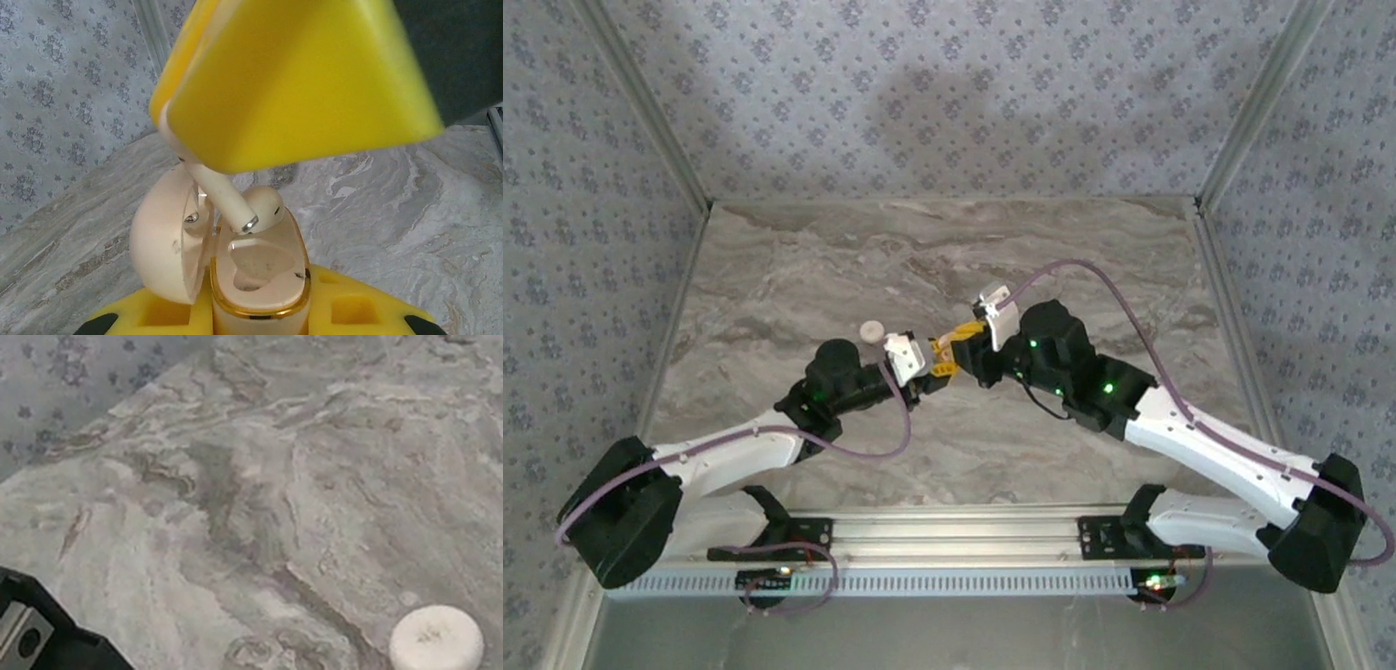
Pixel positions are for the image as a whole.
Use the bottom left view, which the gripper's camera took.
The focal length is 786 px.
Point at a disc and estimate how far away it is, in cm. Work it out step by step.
Location: (435, 646)
Endpoints: (389, 647), (484, 647)
Span in the image = 484 - 389 = 95 px
True span: about 4.9 cm
Distance from the camera = focal length * true span / span in the image = 786 * 4.9 / 95 = 40.5 cm
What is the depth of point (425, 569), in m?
0.473
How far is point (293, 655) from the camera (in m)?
0.454
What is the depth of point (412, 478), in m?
0.528
